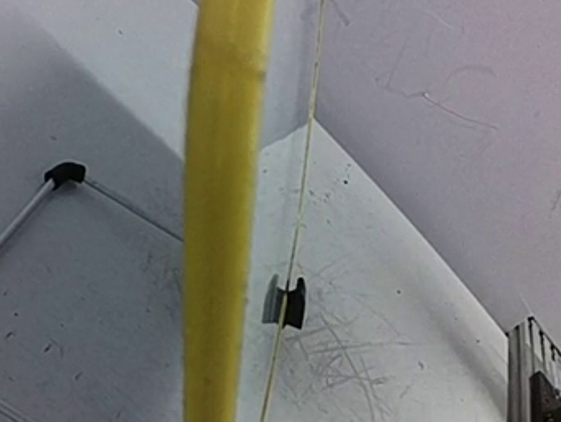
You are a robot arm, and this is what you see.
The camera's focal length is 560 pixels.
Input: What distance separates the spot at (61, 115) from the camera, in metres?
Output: 0.337
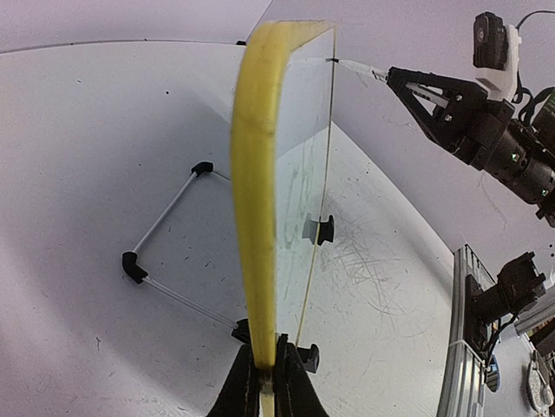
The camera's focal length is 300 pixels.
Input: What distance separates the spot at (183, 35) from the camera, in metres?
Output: 0.540
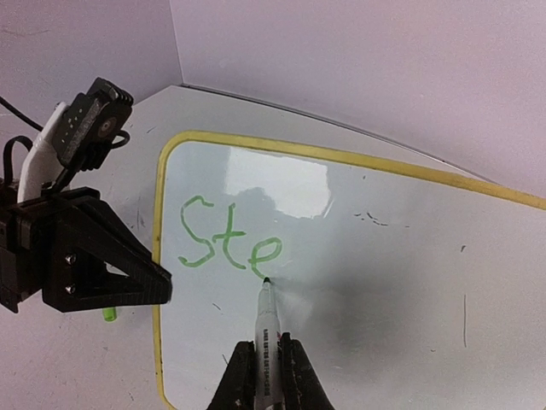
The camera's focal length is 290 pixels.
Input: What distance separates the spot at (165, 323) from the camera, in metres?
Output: 0.174
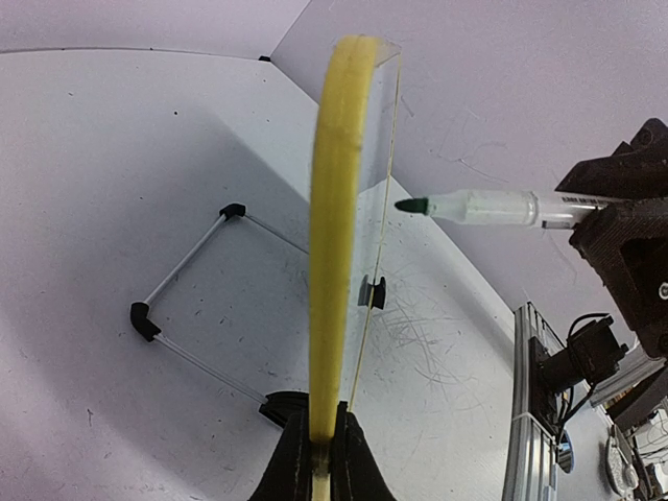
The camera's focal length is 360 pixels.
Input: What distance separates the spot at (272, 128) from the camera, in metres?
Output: 0.474
